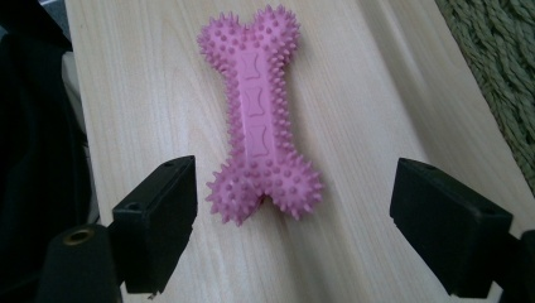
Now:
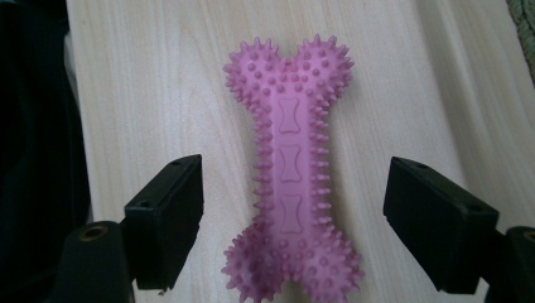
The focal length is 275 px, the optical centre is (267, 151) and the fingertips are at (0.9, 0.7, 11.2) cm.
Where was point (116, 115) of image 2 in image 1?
[112, 103]
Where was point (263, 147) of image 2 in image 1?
[232, 93]
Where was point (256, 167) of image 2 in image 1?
[228, 112]
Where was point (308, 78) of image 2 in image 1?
[263, 36]
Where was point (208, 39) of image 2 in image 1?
[186, 28]
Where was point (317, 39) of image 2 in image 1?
[268, 8]
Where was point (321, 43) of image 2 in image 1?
[272, 11]
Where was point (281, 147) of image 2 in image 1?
[246, 90]
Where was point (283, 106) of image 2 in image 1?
[245, 59]
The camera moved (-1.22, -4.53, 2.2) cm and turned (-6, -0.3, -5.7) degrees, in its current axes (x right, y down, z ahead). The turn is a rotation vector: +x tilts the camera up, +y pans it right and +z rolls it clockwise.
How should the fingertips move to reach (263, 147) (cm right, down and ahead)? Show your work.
In image 1: (232, 93)
Lens distortion: small
With the camera's turn undone = (232, 93) rotated by (6, 0.3, 5.7) degrees = (240, 59)
Disparity in y = 59 - 147 = -88 px
Pixels from centre = 59 - 151 = -92 px
Depth = (focal length * move down - pixels from centre * move ahead) / disparity = (275 * (-4.53) - (-92) * 2.2) / (-88) = (-1245.75 - (-202.4)) / (-88) = -1043.35 / (-88) = 11.9 cm
Right of the camera = (x - centre x) * depth / focal length = (263 - 267) * 11.9 / 275 = -0.2 cm
Down from the camera = (y - centre y) * depth / focal length = (147 - 151) * 11.9 / 275 = -0.2 cm
Offset = (right, down, depth) - fingertips = (-0.2, -0.2, 11.9) - (0.9, 0.7, 11.2) = (-1.1, -0.9, 0.7) cm
Would closing now pinch that exact spot? maybe
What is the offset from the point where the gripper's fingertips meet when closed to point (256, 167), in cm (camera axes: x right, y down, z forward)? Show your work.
In image 1: (228, 112)
Lens distortion: small
With the camera's turn undone = (228, 112) rotated by (6, 0.3, 5.7) degrees = (234, 78)
Disparity in y = 78 - 167 = -89 px
Pixels from centre = 78 - 151 = -73 px
Depth = (focal length * move down - pixels from centre * move ahead) / disparity = (275 * (-4.53) - (-73) * 2.2) / (-89) = (-1245.75 - (-160.6)) / (-89) = -1085.15 / (-89) = 12.2 cm
Right of the camera = (x - centre x) * depth / focal length = (256 - 267) * 12.2 / 275 = -0.5 cm
Down from the camera = (y - centre y) * depth / focal length = (167 - 151) * 12.2 / 275 = 0.7 cm
Offset = (right, down, depth) - fingertips = (-0.5, 0.7, 12.2) - (0.9, 0.7, 11.2) = (-1.4, 0.0, 1.0) cm
Would closing now pinch that exact spot? maybe
